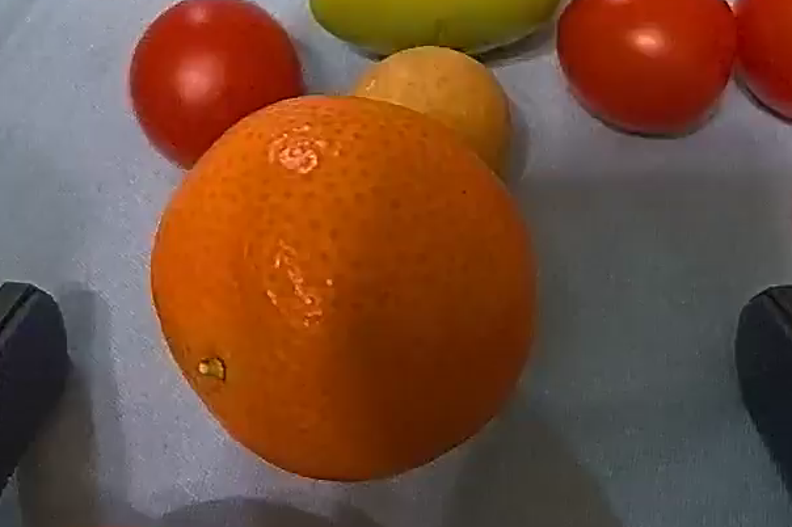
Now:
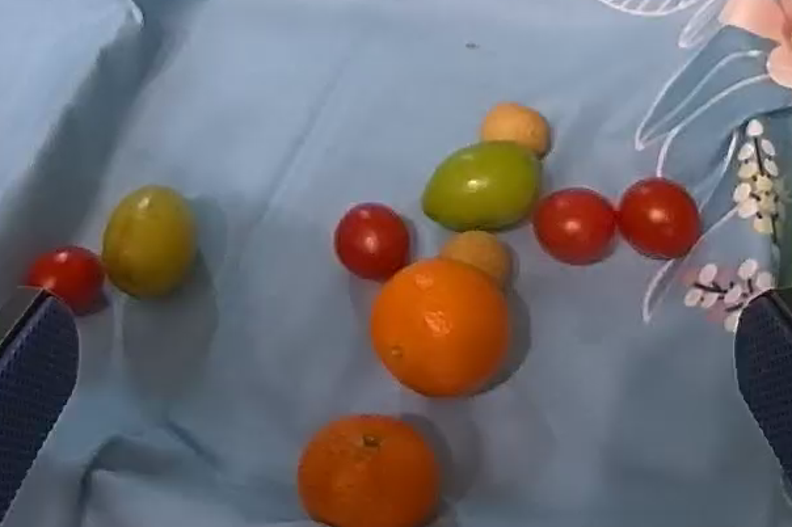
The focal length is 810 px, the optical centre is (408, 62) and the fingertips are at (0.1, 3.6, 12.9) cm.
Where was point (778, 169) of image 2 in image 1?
out of view
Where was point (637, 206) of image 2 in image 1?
[778, 5]
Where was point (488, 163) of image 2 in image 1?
out of view
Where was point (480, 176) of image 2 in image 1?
out of view
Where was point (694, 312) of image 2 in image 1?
out of view
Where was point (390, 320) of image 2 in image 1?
[196, 260]
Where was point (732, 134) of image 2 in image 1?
out of view
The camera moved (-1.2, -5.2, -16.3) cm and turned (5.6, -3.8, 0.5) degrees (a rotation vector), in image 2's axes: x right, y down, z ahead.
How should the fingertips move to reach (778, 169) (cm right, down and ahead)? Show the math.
In image 1: out of view, so can't triangulate
Depth ~ 28.4 cm
Right of the camera ~ 14.1 cm
Down from the camera ~ 4.1 cm
Offset = (right, down, depth) - fingertips = (14.1, 4.1, 28.4) - (0.1, 3.6, 12.9) = (14.0, 0.5, 15.5) cm
Between the fingers? no
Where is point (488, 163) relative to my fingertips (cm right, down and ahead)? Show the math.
In image 1: out of view, so can't triangulate
Depth ~ 29.6 cm
Right of the camera = (x - centre x) * depth / focal length = (488 - 408) * 29.6 / 810 = 2.9 cm
Down from the camera = (y - centre y) * depth / focal length = (163 - 62) * 29.6 / 810 = 3.7 cm
Offset = (right, down, depth) - fingertips = (2.9, 3.7, 29.6) - (0.1, 3.6, 12.9) = (2.8, 0.1, 16.7) cm
Between the fingers? no
